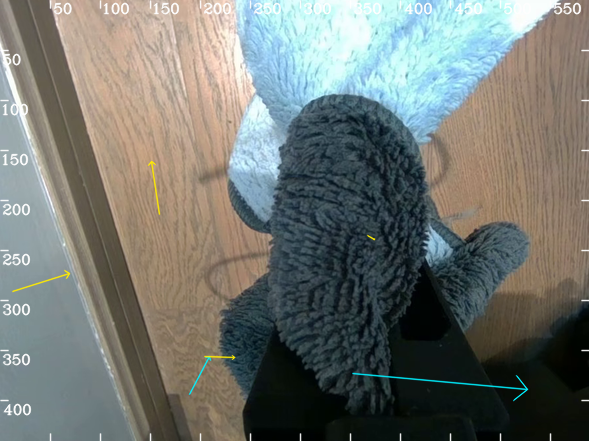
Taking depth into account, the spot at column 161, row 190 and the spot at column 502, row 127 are 400 millimetres apart.
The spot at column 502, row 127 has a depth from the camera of 469 millimetres.
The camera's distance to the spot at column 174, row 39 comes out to 463 millimetres.
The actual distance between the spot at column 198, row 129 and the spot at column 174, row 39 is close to 96 millimetres.
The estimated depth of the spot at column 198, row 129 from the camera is 497 millimetres.
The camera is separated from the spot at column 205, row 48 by 464 millimetres.
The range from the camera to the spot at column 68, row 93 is 476 millimetres.
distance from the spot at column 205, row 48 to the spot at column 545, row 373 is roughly 556 millimetres
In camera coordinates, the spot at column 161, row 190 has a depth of 527 millimetres.
